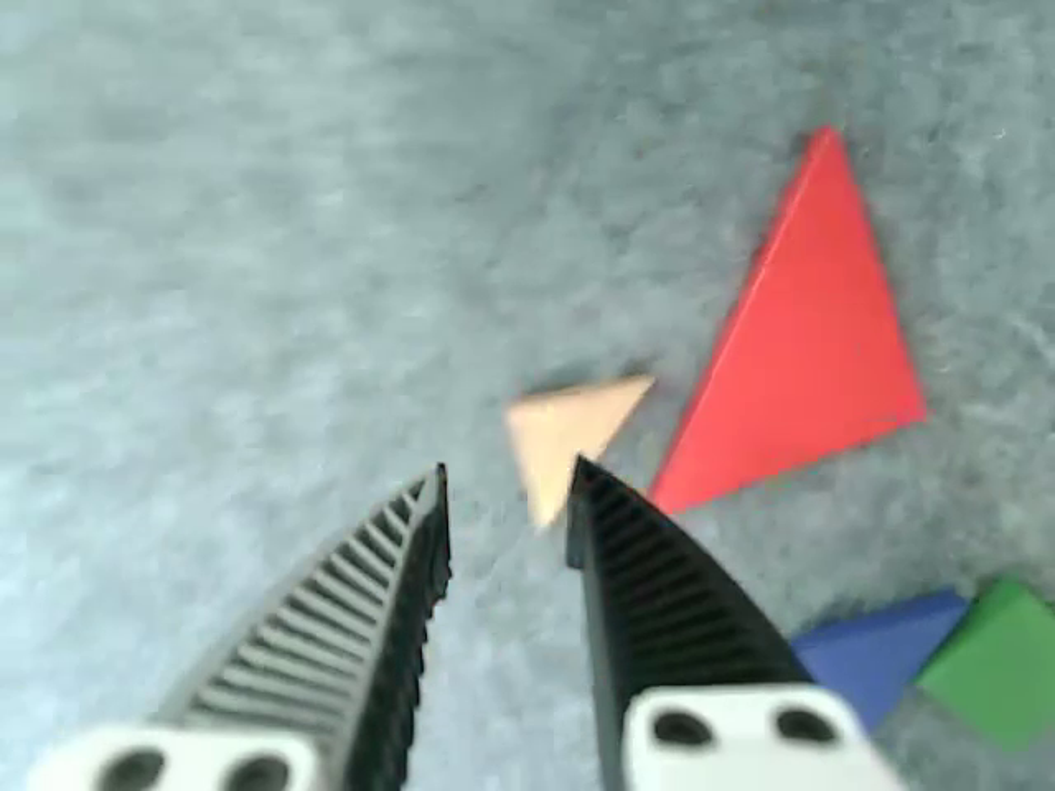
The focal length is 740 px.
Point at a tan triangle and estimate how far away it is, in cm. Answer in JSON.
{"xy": [569, 432], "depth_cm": 17.1}
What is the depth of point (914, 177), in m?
0.16
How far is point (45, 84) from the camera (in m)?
0.16
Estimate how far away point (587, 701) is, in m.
0.20
